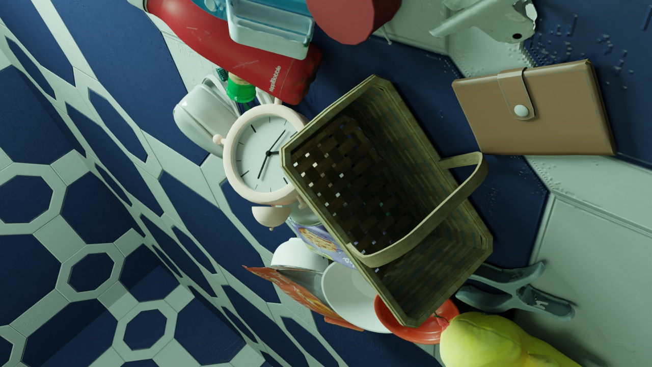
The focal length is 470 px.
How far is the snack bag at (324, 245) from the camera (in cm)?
70.5
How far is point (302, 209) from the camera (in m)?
0.630
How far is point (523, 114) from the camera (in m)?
0.391
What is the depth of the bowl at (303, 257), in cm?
92.1
